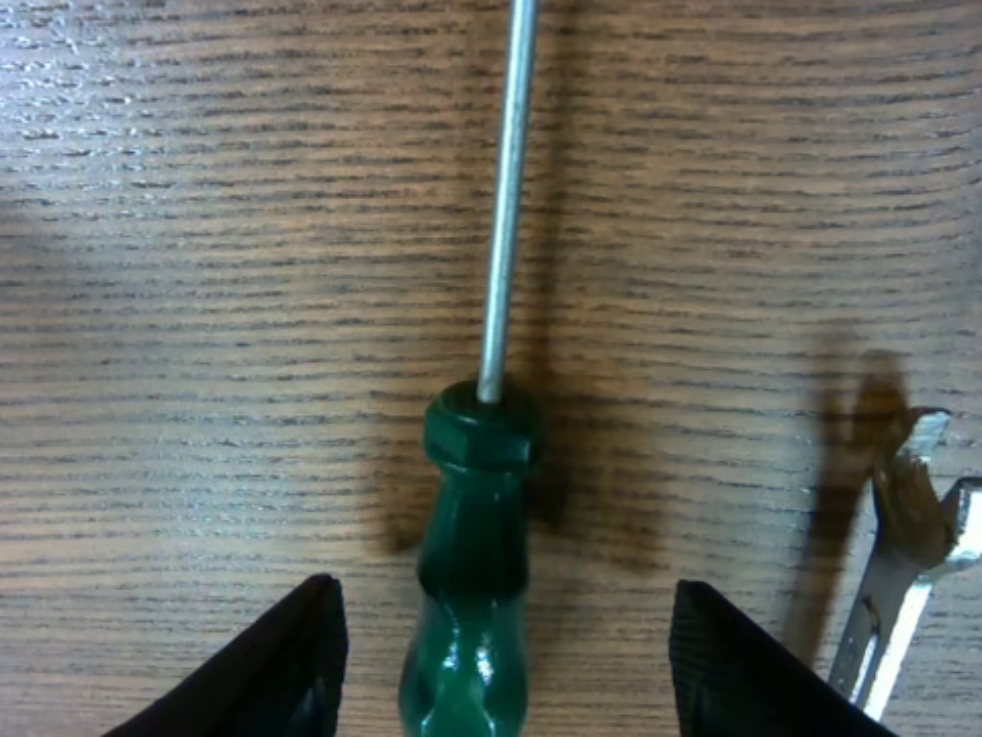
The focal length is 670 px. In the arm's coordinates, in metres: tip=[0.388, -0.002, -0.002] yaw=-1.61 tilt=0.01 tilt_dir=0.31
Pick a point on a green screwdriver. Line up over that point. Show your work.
Green screwdriver: pixel (473, 584)
Where the gripper would land: (508, 609)
Offset right in the picture ≈ -0.004 m
Offset up in the picture ≈ 0.010 m
Picture right, in the arm's axes = (cos(yaw), sin(yaw)) = (cos(-1.61), sin(-1.61)) = (-0.039, -0.999)
Picture up, in the arm's axes = (-sin(yaw), cos(yaw)) = (0.999, -0.039)
Move = offset right × picture right + offset up × picture up = -0.004 × (-0.039, -0.999) + 0.010 × (0.999, -0.039) = (0.010, 0.004) m
Goal = tip + move = (0.388, -0.002) + (0.010, 0.004) = (0.398, 0.002) m
Length of the move = √(0.010² + 0.004²) = 0.011 m
Lined up to begin with (within 0.02 m)? 0.011 < 0.02, so yes
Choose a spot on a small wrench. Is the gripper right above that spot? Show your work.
Small wrench: pixel (909, 551)
Where the gripper would land: (508, 609)
Offset right in the picture ≈ 0.051 m
Offset up in the picture ≈ 0.014 m
Picture right, in the arm's axes = (cos(yaw), sin(yaw)) = (cos(-1.61), sin(-1.61)) = (-0.039, -0.999)
Picture up, in the arm's axes = (-sin(yaw), cos(yaw)) = (0.999, -0.039)
Move = offset right × picture right + offset up × picture up = 0.051 × (-0.039, -0.999) + 0.014 × (0.999, -0.039) = (0.012, -0.051) m
Goal = tip + move = (0.388, -0.002) + (0.012, -0.051) = (0.400, -0.053) m
Length of the move = √(0.012² + (-0.051)²) = 0.052 m
Lined up (within 0.02 m)? 0.052 ≥ 0.02, so no
